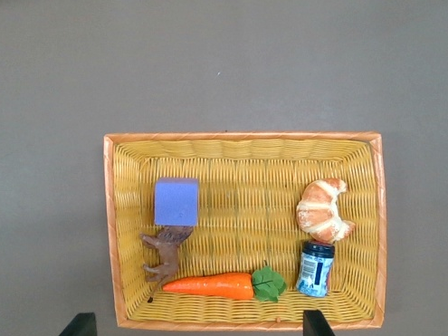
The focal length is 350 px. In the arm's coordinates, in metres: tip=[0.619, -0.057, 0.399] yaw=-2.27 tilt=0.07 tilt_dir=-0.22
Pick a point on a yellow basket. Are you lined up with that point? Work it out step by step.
Yellow basket: pixel (244, 318)
Spot straight below the gripper: (223, 212)
Offset right in the image ≈ 0.031 m
Offset up in the image ≈ -0.155 m
Image right, in the arm's axes = (cos(yaw), sin(yaw)) = (cos(-2.27), sin(-2.27)) = (-0.644, -0.765)
Image up, in the arm's axes = (-sin(yaw), cos(yaw)) = (0.765, -0.644)
Move = offset right × image right + offset up × image up = 0.031 × (-0.644, -0.765) + (-0.155) × (0.765, -0.644) = (-0.139, 0.076) m
Target = tip + move = (0.619, -0.057) + (-0.139, 0.076) = (0.480, 0.019) m
Distance to move = √((-0.139)² + 0.076²) = 0.158 m
Lined up (within 0.02 m)? 0.158 ≥ 0.02, so no
